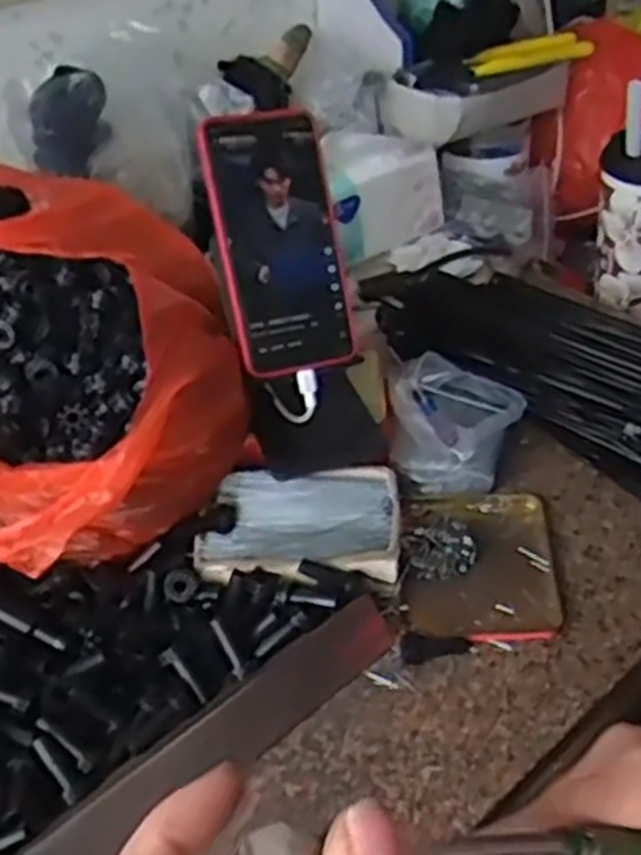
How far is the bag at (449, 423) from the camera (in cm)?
67.3
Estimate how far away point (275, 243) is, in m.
0.59
